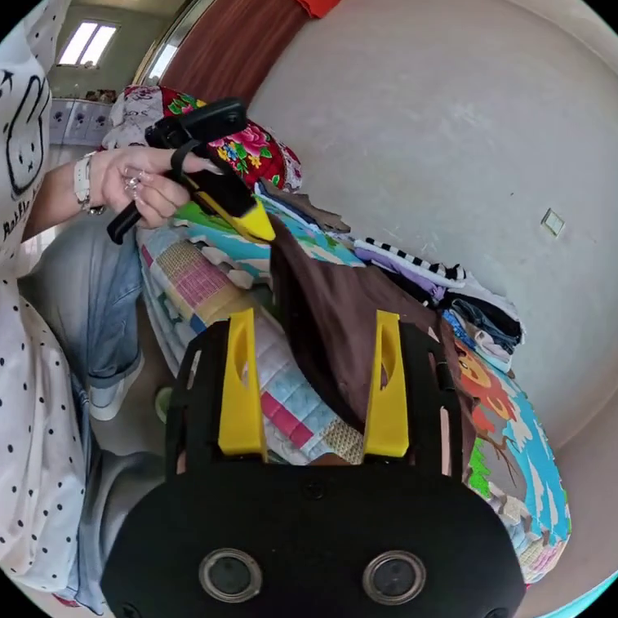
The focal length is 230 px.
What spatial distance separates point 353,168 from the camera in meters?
1.109

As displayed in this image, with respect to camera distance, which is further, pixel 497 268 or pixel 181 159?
pixel 497 268

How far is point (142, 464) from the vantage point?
21.6 centimetres

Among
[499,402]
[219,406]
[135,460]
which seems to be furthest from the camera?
[499,402]

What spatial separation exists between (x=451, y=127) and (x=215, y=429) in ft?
4.608

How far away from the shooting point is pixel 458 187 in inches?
34.30

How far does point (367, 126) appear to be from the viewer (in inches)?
39.69

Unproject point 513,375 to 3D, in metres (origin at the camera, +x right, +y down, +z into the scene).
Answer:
(0.783, 0.254, 0.640)

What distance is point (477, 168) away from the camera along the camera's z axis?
795 millimetres

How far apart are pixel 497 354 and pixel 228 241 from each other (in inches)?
35.56

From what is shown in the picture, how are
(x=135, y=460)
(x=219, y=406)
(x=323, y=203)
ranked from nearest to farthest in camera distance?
(x=219, y=406) → (x=135, y=460) → (x=323, y=203)

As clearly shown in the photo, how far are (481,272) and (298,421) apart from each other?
1.102m

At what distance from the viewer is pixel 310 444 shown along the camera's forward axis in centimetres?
23.6

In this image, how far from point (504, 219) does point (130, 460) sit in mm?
1433

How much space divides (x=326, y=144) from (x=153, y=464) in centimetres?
151.8

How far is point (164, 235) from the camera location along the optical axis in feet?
1.222

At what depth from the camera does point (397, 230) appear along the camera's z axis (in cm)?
107.8

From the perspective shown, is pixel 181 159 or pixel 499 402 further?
pixel 499 402

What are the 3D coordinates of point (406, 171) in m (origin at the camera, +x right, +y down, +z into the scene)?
(0.490, -0.696, 0.981)

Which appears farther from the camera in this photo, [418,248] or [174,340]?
[418,248]

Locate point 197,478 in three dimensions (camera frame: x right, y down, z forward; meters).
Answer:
(-0.028, 0.043, 0.044)

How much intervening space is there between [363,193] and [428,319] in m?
0.850

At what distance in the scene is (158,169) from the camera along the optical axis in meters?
0.153
